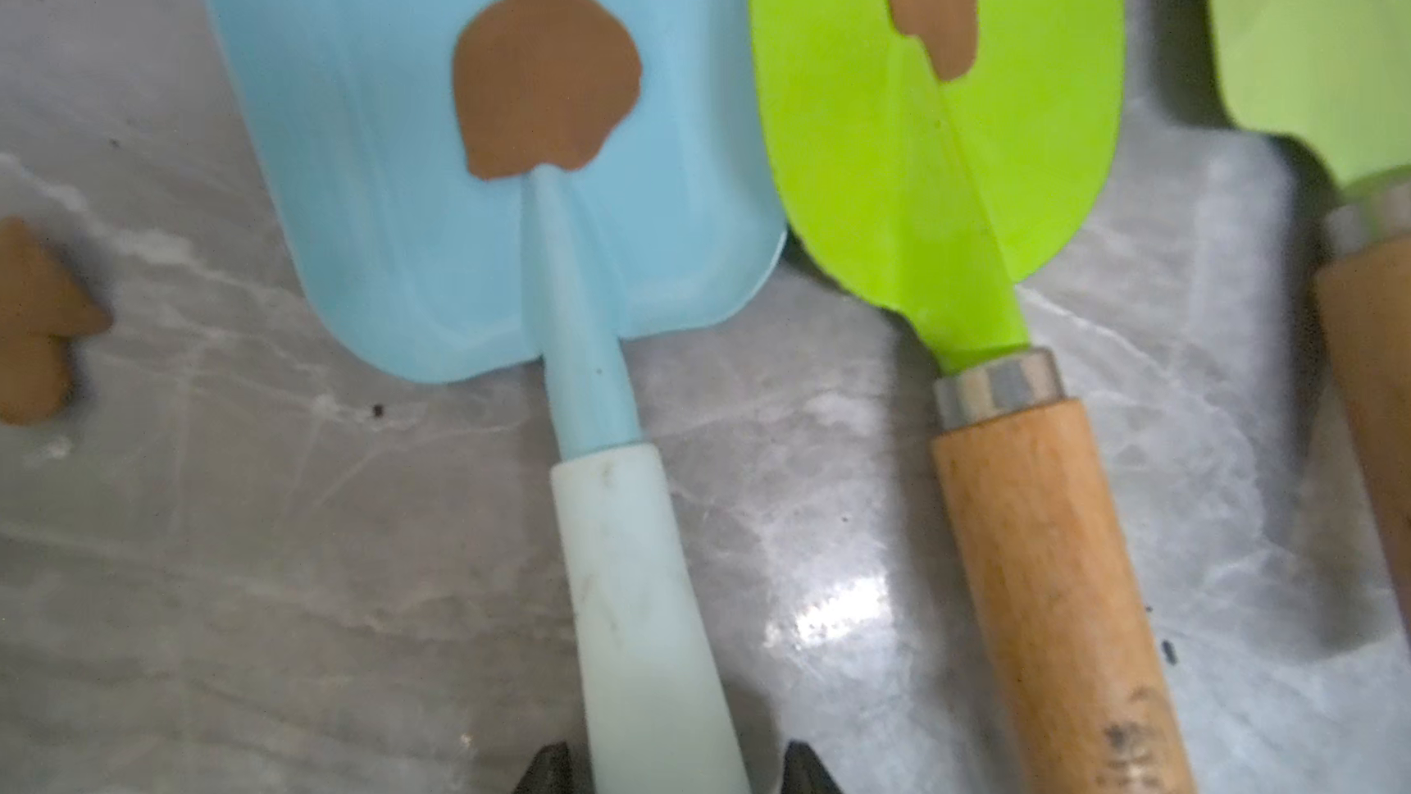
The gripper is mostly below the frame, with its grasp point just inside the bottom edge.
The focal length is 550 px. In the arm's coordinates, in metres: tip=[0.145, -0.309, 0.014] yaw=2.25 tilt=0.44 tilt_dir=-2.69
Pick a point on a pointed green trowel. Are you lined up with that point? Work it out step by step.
Pointed green trowel: pixel (936, 180)
Spot straight below the gripper: (674, 780)
Error right in the image ≈ 0.043 m
Error up in the image ≈ 0.094 m
Image right, in the arm's axes = (cos(yaw), sin(yaw)) = (cos(2.25), sin(2.25)) = (-0.628, 0.778)
Image up, in the arm's axes = (-sin(yaw), cos(yaw)) = (-0.778, -0.628)
Move = error right × image right + error up × image up = 0.043 × (-0.628, 0.778) + 0.094 × (-0.778, -0.628) = (-0.100, -0.026) m
Goal = tip + move = (0.145, -0.309) + (-0.100, -0.026) = (0.045, -0.335) m
Distance to move = √((-0.100)² + (-0.026)²) = 0.103 m
Lined up (within 0.02 m)? 0.103 ≥ 0.02, so no
